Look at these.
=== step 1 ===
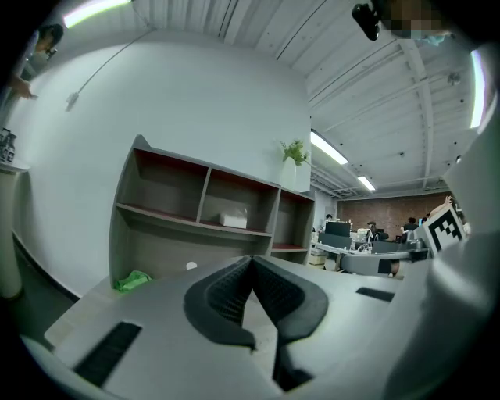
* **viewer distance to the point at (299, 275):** 2.5 inches
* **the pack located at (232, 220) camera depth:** 18.2 inches
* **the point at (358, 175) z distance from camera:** 114.7 inches
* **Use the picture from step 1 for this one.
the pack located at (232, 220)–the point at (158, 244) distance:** 13.7 inches
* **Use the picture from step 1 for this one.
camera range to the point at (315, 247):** 109.5 inches
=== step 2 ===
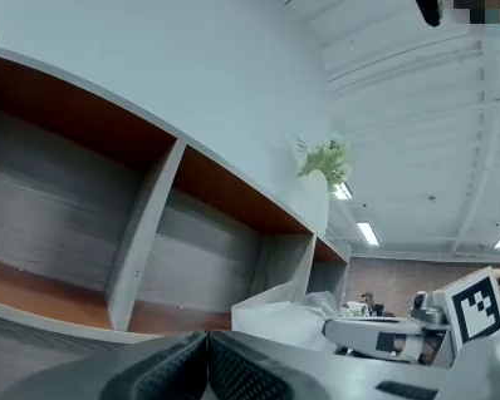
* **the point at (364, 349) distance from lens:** 5.8 inches
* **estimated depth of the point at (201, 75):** 16.2 inches
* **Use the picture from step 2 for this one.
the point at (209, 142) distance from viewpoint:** 15.4 inches
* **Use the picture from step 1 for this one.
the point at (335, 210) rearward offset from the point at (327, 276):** 177.4 inches
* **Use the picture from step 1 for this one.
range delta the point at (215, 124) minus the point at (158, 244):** 5.2 inches
